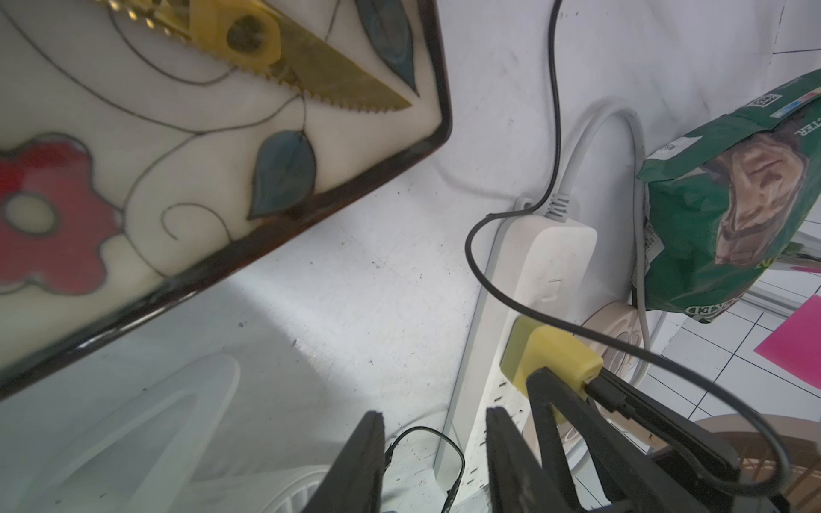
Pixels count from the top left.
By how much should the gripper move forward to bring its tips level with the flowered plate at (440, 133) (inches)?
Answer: Moving straight along its axis, the tool tip reaches the level of the flowered plate at (440, 133) after 2.4 inches.
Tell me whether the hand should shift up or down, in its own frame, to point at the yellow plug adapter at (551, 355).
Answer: For pointing at the yellow plug adapter at (551, 355), the required vertical shift in the gripper's frame is down.
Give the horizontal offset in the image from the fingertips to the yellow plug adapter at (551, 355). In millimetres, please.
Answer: The arm's lateral step to align the jaws with the yellow plug adapter at (551, 355) is 78 millimetres to the right.
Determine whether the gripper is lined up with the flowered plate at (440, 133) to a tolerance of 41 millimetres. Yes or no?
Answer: No
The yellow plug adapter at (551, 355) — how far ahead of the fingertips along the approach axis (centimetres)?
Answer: Projected onto the approach axis, the distance from the fingertips to the yellow plug adapter at (551, 355) comes to 6.1 centimetres.
